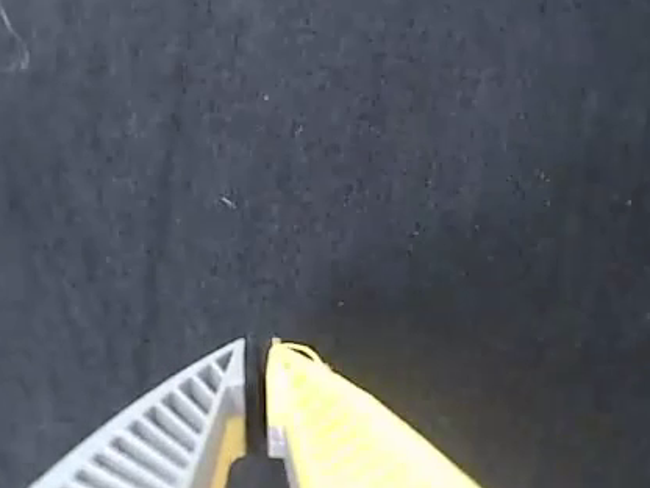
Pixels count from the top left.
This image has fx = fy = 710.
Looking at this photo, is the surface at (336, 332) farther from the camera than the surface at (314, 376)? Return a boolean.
true
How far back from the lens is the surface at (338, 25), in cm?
In this image, the depth of the surface at (338, 25) is roughly 13.6 cm.
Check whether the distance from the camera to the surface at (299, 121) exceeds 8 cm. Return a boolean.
true
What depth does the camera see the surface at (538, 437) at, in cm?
From the lens, the surface at (538, 437) is about 14.0 cm away.
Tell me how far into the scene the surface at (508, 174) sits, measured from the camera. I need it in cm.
Along the camera's viewing axis, the surface at (508, 174) is 13.7 cm out.
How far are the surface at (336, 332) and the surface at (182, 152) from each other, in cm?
In the real scene, the surface at (336, 332) and the surface at (182, 152) are separated by 4.6 cm, point to point.
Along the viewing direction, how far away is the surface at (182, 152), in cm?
The surface at (182, 152) is at a depth of 13.6 cm.
